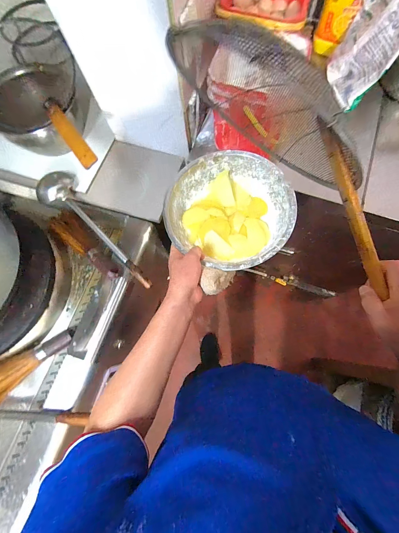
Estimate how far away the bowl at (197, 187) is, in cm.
53.0
